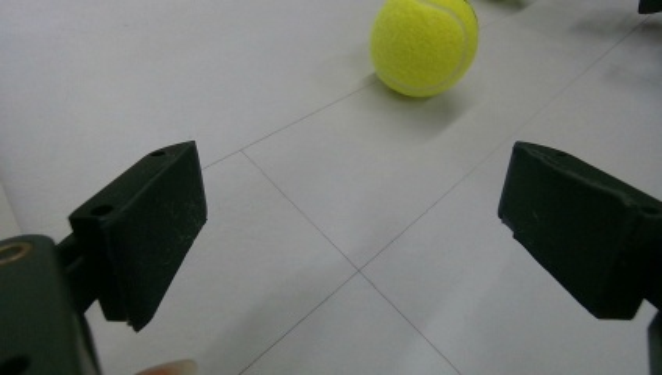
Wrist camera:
what depth is the spot at (46, 28) at
Use centimeters. Leave out the unit.

24.3

What's the range from the camera to the spot at (133, 103) in centimeters? Leave out the unit.

20.3

When you look at this picture and think about how far things are from the camera, which would you say is nearer, the spot at (156, 27) or the spot at (475, 353)?

spot at (475, 353)

